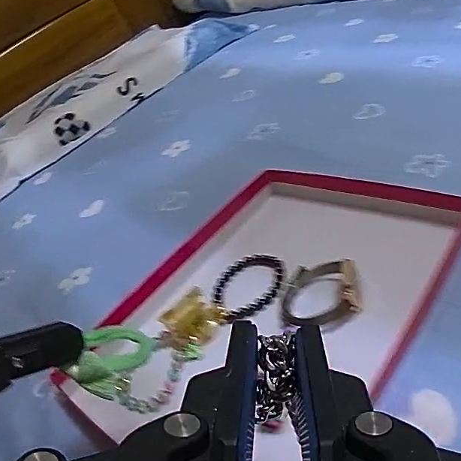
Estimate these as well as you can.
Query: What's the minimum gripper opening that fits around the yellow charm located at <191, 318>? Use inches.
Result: 1.6 inches.
